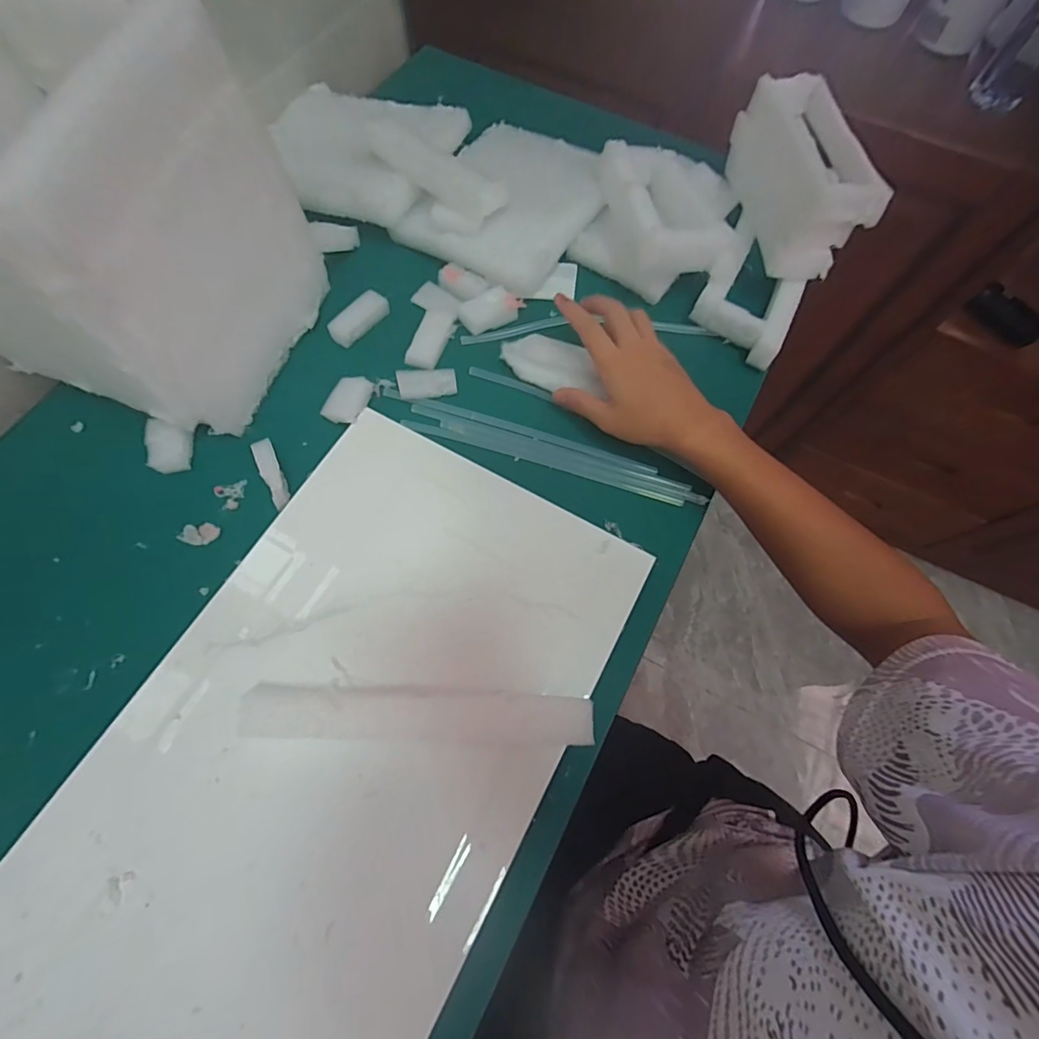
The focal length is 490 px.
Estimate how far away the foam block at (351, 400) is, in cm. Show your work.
Endpoints: (362, 376), (334, 423)
Actual size ≈ 5.2 cm
Apparent size = √((362 - 334)² + (423 - 376)²) = 55 px
Depth = focal length × actual size / apparent size = 490 × 5.2 / 55 = 46.3 cm
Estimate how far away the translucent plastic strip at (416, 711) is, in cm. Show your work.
Endpoints: (241, 709), (594, 720)
Actual size ≈ 25.9 cm
Apparent size = √((594 - 241)² + (720 - 709)²) = 353 px
Depth = focal length × actual size / apparent size = 490 × 25.9 / 353 = 36.0 cm
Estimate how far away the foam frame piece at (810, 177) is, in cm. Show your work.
Endpoints: (754, 89), (846, 241)
Actual size ≈ 17.6 cm
Apparent size = √((846 - 754)² + (241 - 89)²) = 178 px
Depth = focal length × actual size / apparent size = 490 × 17.6 / 178 = 48.4 cm
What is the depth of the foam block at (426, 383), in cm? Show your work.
Endpoints: (397, 385), (457, 384)
Actual size ≈ 5.8 cm
Apparent size = √((457 - 397)² + (385 - 384)²) = 60 px
Depth = focal length × actual size / apparent size = 490 × 5.8 / 60 = 47.4 cm
